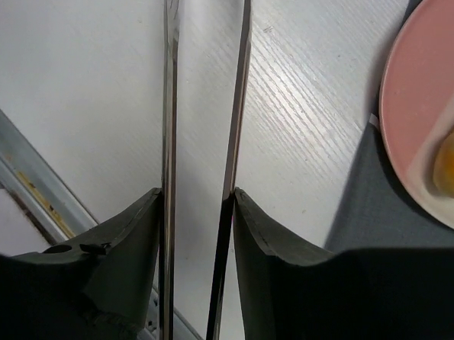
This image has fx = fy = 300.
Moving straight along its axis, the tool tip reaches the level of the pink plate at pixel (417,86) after 10.0 cm.
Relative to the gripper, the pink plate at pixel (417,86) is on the right.
